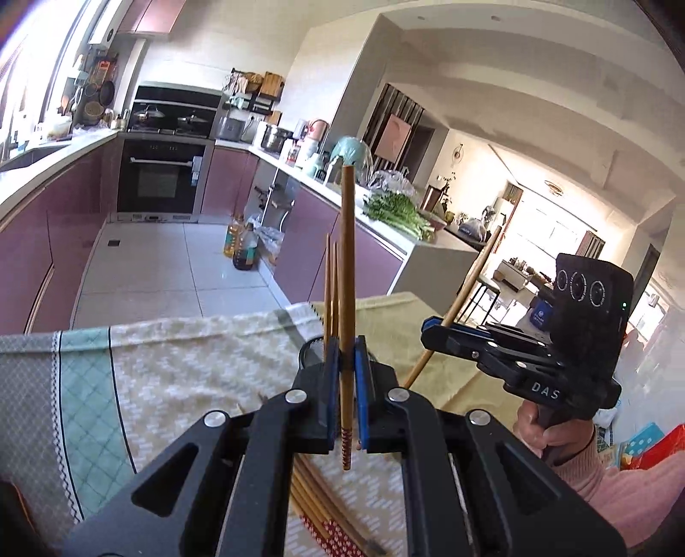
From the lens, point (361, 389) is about 0.084 m away.
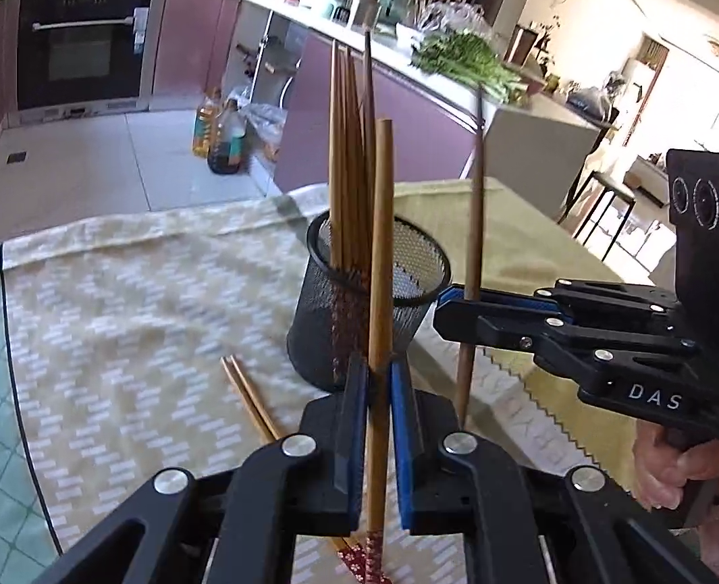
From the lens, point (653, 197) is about 3.809 m away.
